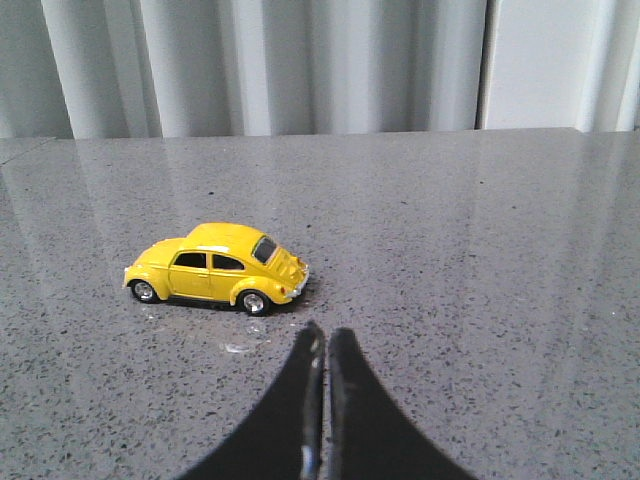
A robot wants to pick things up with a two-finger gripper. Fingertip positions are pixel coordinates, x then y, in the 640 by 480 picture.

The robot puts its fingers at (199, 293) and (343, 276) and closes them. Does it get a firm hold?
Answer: No

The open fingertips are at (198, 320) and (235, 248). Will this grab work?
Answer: Yes

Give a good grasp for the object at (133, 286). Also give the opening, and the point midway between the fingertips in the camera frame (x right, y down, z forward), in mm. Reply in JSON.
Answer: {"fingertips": [[220, 321], [315, 255]], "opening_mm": 87, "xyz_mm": [-30, 33, 294]}

